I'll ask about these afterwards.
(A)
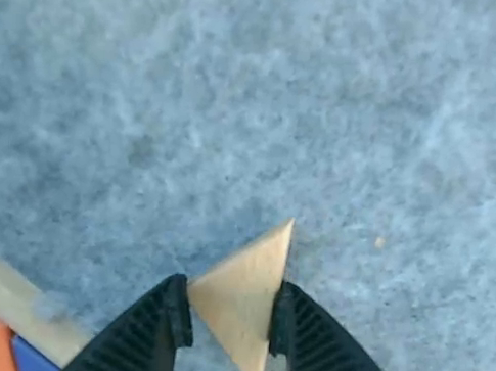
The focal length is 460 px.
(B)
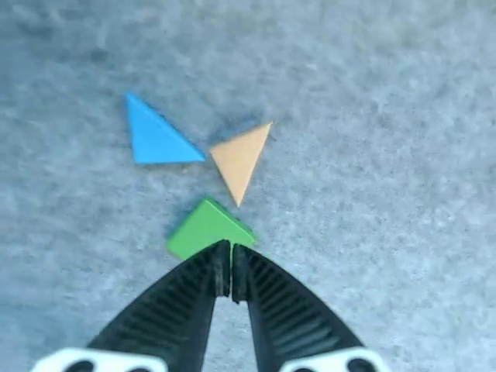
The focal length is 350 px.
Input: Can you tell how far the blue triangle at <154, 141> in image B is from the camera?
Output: 16.9 cm
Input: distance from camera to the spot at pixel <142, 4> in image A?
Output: 11.3 cm
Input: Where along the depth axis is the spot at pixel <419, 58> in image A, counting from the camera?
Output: 10.9 cm
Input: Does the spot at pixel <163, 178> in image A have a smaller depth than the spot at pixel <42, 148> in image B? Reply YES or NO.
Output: YES
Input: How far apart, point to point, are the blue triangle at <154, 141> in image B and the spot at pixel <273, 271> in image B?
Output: 9.5 cm
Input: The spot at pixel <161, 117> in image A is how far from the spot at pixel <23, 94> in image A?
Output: 3.6 cm
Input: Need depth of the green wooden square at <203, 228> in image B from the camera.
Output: 18.3 cm
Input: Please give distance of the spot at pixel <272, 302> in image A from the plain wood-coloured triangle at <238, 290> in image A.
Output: 0.9 cm
